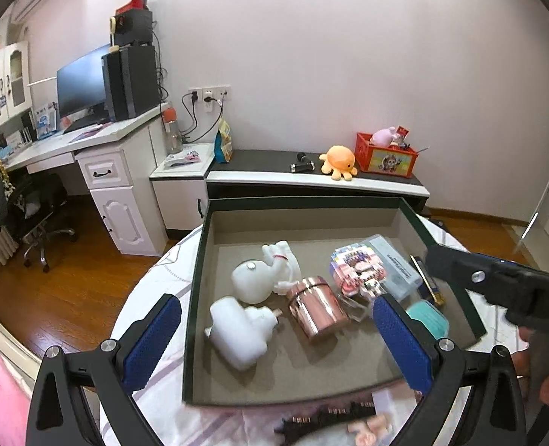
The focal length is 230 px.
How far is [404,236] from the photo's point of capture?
305 millimetres

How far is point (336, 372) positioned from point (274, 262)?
4.90 inches

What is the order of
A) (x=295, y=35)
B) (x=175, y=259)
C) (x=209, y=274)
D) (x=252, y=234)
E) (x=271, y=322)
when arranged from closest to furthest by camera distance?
(x=271, y=322) < (x=209, y=274) < (x=175, y=259) < (x=252, y=234) < (x=295, y=35)

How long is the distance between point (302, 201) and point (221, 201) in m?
0.104

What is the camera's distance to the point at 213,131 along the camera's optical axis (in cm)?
126.0

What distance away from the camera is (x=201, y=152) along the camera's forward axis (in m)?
1.191

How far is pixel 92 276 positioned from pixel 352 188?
151.5 centimetres

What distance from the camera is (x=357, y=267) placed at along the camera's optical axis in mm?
206

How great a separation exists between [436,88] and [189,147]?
1579mm

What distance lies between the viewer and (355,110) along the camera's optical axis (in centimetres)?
117.4

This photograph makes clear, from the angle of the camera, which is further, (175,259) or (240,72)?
(240,72)

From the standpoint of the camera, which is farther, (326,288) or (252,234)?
(252,234)

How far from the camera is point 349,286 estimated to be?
0.670ft

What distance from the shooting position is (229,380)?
17.0 centimetres

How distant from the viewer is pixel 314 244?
0.308m

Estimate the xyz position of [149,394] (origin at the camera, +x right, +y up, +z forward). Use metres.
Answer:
(-0.116, -0.156, 0.147)

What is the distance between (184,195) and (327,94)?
93.5cm

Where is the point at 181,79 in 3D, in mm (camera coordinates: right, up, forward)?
(-523, 810, 1049)

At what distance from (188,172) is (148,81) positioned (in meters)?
0.557

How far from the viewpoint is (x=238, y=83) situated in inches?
42.92

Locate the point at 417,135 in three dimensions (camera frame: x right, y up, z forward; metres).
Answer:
(0.928, 0.577, 1.227)

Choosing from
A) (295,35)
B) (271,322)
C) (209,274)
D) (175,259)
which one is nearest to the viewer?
(271,322)

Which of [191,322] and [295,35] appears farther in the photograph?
[295,35]
